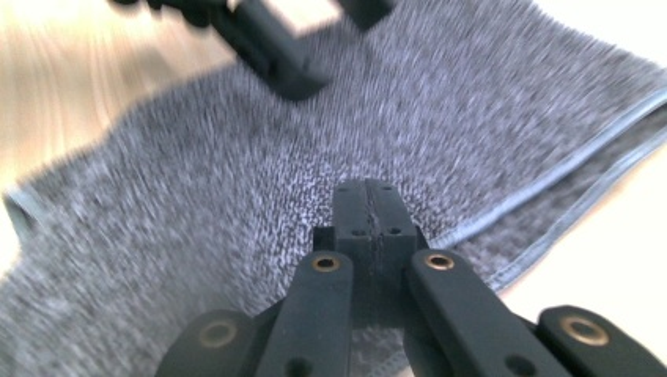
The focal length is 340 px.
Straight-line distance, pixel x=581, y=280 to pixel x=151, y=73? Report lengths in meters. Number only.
0.225

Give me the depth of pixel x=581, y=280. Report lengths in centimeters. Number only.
11.3

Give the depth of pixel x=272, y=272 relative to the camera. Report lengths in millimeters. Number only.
96

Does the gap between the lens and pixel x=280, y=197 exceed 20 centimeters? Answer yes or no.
No.

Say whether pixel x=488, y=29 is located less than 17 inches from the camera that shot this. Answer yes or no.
Yes.

